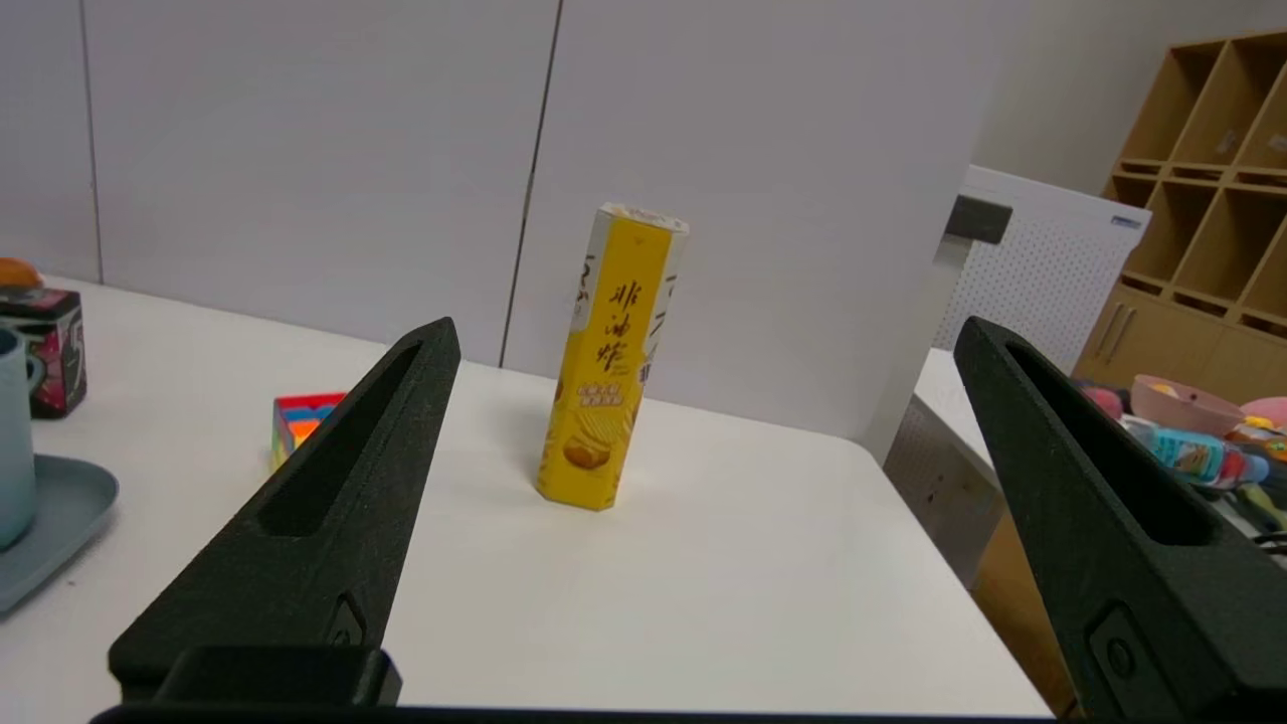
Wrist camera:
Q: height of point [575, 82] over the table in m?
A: approximately 0.287 m
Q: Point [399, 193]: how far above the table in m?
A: approximately 0.154 m
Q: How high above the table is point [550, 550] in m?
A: approximately 0.000 m
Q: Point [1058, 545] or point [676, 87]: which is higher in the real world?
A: point [676, 87]
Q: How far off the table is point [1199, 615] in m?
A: approximately 0.237 m
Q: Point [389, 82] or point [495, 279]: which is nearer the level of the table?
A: point [495, 279]
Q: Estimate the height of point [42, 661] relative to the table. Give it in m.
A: approximately 0.000 m
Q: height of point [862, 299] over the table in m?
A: approximately 0.152 m
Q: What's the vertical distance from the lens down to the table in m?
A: approximately 0.269 m
